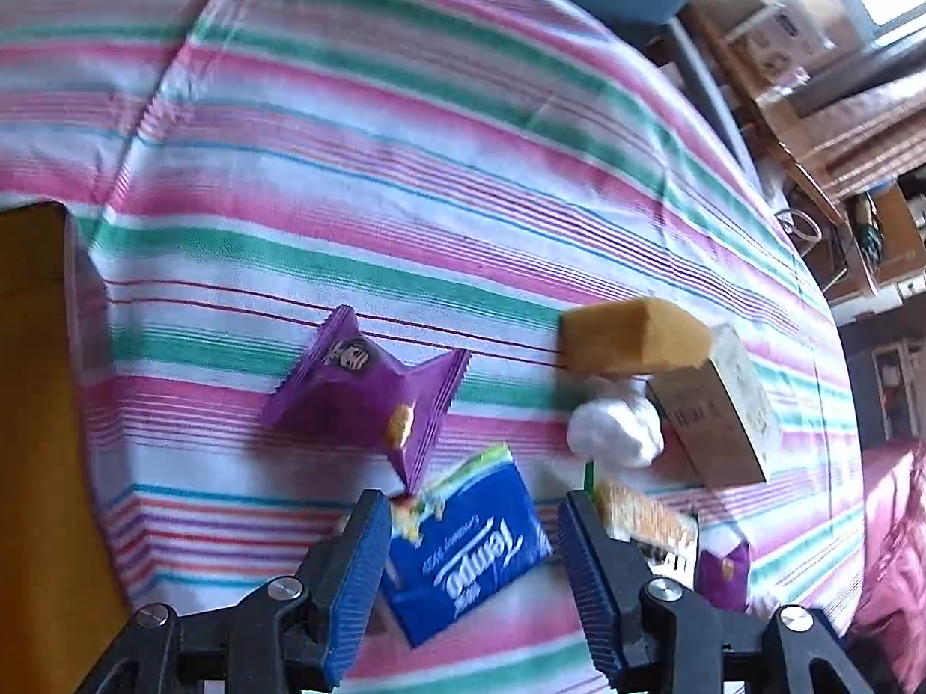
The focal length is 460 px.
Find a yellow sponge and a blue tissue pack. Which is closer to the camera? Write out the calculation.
Yellow sponge: at (639, 337), depth ~ 20.6 cm
Blue tissue pack: at (468, 533), depth ~ 16.2 cm
Depths: 16.2 < 20.6
Closer to the camera: blue tissue pack
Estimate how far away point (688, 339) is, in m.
0.222
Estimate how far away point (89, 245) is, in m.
0.135
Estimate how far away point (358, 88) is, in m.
0.215
